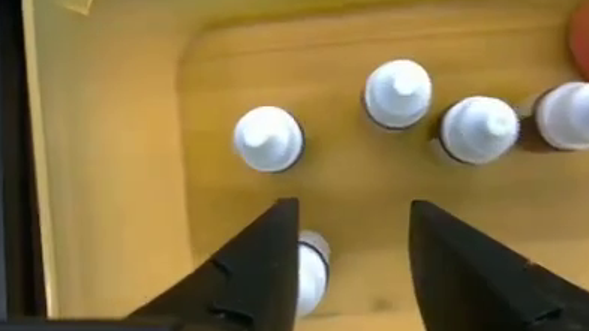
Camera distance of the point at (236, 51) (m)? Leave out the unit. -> 0.168
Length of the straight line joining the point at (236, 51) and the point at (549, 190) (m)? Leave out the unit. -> 0.115
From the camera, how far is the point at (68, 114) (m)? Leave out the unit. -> 0.122
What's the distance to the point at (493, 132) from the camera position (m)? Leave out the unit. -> 0.114
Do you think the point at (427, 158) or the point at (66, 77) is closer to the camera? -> point at (66, 77)
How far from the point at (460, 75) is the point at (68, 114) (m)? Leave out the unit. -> 0.118
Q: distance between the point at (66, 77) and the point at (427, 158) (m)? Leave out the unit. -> 0.110
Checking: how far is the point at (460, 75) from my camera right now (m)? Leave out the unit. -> 0.158
